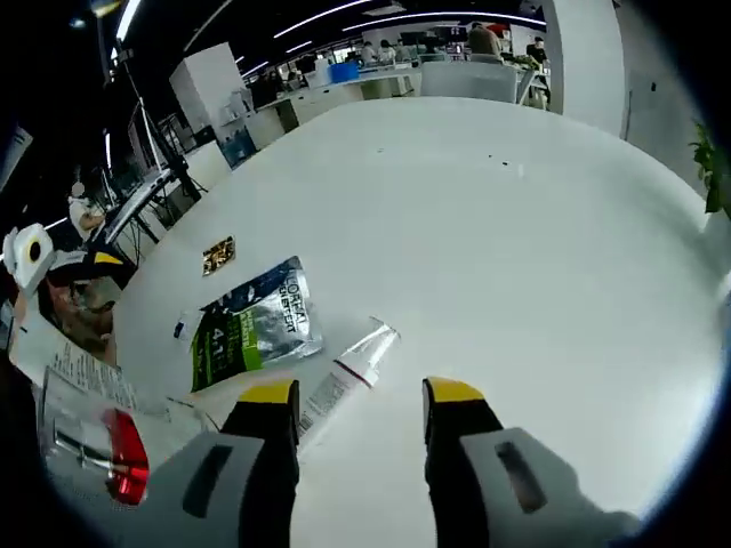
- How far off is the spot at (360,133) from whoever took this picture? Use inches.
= 20.0
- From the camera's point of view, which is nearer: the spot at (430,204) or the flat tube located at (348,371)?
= flat tube located at (348,371)
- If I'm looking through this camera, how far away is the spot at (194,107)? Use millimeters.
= 2628
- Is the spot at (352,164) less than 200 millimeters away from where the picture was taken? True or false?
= False
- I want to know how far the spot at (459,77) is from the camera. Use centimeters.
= 67.5
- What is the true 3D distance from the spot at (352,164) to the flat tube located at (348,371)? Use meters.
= 0.354
